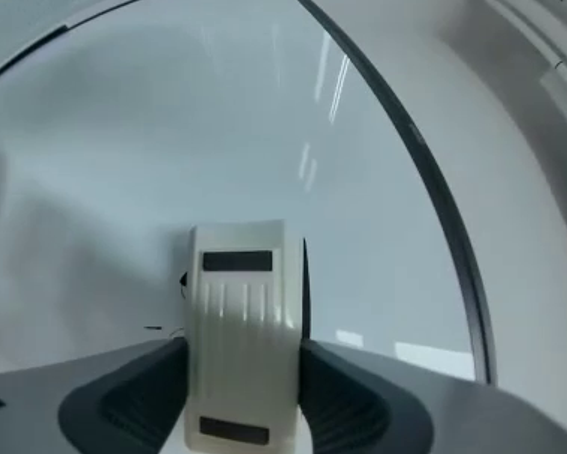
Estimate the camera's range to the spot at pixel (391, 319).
about 13.3 centimetres

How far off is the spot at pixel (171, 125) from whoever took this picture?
about 18.3 centimetres

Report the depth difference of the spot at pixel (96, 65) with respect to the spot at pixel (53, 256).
about 10.6 centimetres

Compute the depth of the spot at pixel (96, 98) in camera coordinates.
about 20.4 centimetres

